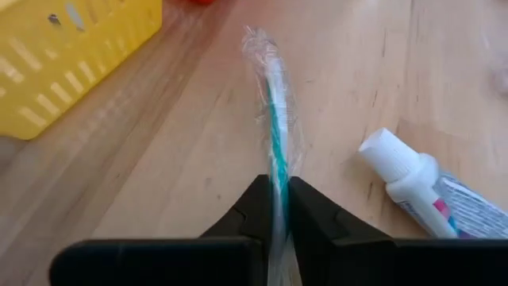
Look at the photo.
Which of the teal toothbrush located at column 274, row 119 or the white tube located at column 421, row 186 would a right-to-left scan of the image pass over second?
The teal toothbrush.

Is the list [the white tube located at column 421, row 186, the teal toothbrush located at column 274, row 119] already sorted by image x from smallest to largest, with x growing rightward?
No.

